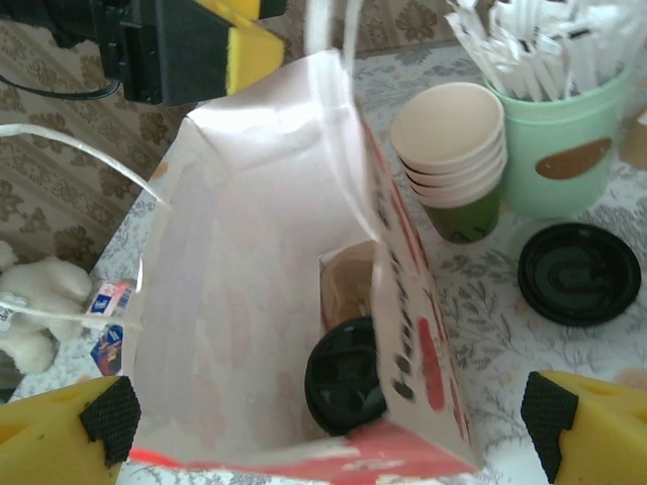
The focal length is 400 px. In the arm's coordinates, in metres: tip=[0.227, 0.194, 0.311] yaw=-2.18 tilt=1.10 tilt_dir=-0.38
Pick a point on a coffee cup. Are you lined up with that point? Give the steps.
Coffee cup: pixel (344, 388)
Going straight down, the gripper lands at: (472, 472)
Offset right in the picture ≈ -0.067 m
Offset up in the picture ≈ 0.050 m
Picture right, in the arm's axes = (cos(yaw), sin(yaw)) = (cos(-2.18), sin(-2.18)) = (-0.572, -0.820)
Picture up, in the arm's axes = (-sin(yaw), cos(yaw)) = (0.820, -0.572)
Move = offset right × picture right + offset up × picture up = -0.067 × (-0.572, -0.820) + 0.050 × (0.820, -0.572) = (0.079, 0.026) m
Goal = tip + move = (0.227, 0.194) + (0.079, 0.026) = (0.306, 0.220) m
Distance to move = √(0.079² + 0.026²) = 0.083 m
Lined up (within 0.02 m)? 0.083 ≥ 0.02, so no
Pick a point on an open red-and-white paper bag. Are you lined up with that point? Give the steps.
Open red-and-white paper bag: pixel (233, 253)
Going straight down, the gripper lands at: (472, 472)
Offset right in the picture ≈ -0.122 m
Offset up in the picture ≈ 0.137 m
Picture right, in the arm's axes = (cos(yaw), sin(yaw)) = (cos(-2.18), sin(-2.18)) = (-0.572, -0.820)
Picture up, in the arm's axes = (-sin(yaw), cos(yaw)) = (0.820, -0.572)
Move = offset right × picture right + offset up × picture up = -0.122 × (-0.572, -0.820) + 0.137 × (0.820, -0.572) = (0.182, 0.022) m
Goal = tip + move = (0.227, 0.194) + (0.182, 0.022) = (0.409, 0.216) m
Distance to move = √(0.182² + 0.022²) = 0.183 m
Lined up (within 0.02 m)? 0.183 ≥ 0.02, so no
